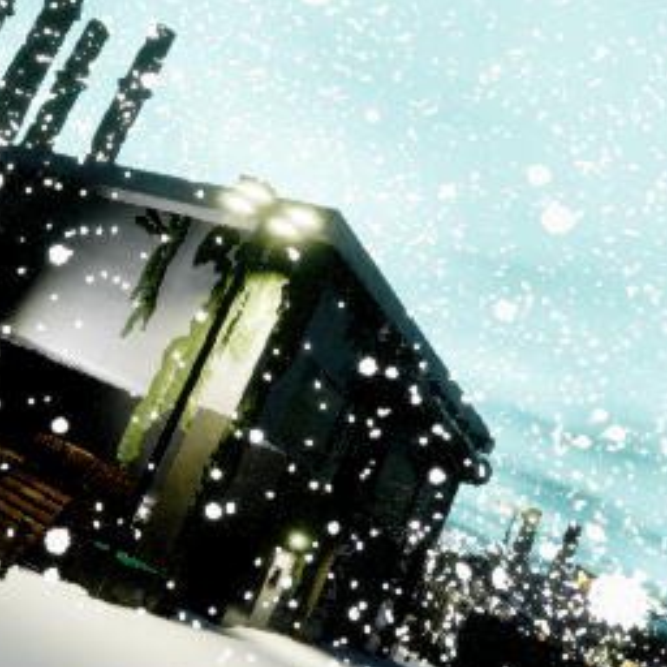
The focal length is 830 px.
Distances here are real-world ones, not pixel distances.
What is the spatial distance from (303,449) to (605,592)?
23695 mm

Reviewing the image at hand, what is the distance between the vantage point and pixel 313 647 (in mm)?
28912

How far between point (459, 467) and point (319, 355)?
13513 mm

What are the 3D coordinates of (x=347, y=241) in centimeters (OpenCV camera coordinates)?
(20, -241, 2188)

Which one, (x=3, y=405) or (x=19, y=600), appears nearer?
(x=19, y=600)

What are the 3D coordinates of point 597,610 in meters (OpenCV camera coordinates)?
(0.66, 0.72, 2.41)

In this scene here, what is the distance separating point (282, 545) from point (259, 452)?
11.9 feet

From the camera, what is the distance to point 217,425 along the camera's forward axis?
20360 millimetres

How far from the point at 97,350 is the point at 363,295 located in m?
7.74

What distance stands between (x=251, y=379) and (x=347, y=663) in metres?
12.2

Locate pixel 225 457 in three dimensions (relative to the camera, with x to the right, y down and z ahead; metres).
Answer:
(-2.78, 3.02, 20.52)

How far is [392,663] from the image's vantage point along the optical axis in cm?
3719

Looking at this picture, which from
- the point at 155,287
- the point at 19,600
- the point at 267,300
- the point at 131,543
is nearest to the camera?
the point at 19,600

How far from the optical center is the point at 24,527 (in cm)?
1511

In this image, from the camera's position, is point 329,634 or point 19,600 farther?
point 329,634

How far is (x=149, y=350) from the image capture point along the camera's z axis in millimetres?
22424

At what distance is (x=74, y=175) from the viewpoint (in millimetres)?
24483

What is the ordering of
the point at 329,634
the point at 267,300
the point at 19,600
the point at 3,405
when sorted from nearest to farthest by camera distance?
the point at 19,600 < the point at 267,300 < the point at 3,405 < the point at 329,634

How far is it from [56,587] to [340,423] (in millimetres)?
12452

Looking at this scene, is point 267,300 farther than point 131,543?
No

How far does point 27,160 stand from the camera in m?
25.5

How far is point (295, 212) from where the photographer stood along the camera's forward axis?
19372mm

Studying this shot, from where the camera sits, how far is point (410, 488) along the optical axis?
117 feet
